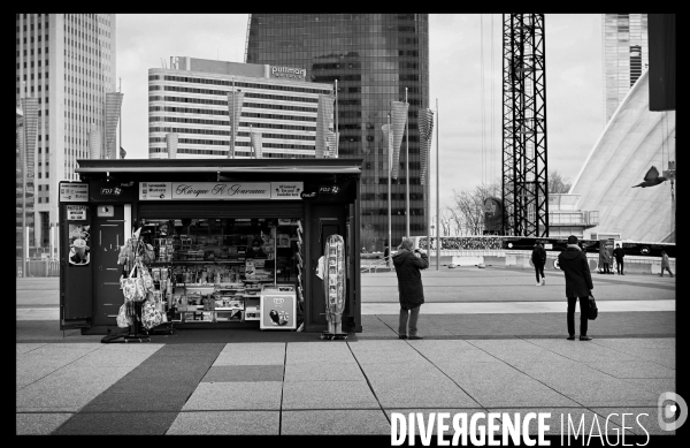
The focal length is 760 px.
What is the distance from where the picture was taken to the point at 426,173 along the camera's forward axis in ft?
143

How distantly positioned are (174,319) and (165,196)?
257 cm

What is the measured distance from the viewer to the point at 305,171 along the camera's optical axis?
14.0m

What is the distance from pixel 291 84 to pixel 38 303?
5367 cm

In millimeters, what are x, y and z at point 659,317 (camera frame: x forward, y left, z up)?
(17172, -7069, -2094)

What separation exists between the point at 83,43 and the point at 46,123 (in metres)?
39.0

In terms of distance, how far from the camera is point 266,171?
46.1 feet

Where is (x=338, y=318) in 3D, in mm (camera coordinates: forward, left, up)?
(13867, 115, -1712)

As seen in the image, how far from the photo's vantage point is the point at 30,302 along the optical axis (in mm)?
22875

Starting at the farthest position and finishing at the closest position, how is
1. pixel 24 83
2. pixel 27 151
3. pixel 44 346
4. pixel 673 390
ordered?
pixel 24 83 → pixel 27 151 → pixel 44 346 → pixel 673 390

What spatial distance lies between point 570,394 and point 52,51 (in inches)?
1489

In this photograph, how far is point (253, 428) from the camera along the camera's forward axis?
22.3 feet

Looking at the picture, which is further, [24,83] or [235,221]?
[24,83]

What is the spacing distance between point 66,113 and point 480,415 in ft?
178

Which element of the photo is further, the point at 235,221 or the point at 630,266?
the point at 630,266

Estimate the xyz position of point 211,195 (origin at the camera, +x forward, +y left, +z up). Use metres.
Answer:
(14.72, 2.58, 0.55)

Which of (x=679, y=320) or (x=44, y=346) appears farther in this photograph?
(x=44, y=346)

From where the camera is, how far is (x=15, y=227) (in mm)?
4406

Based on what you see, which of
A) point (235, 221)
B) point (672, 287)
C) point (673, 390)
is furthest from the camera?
point (672, 287)

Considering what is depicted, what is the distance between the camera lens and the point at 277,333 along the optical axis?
14.7m

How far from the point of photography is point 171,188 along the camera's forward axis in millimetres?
14734

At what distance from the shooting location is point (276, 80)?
241 ft

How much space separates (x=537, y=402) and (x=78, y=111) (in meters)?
47.8
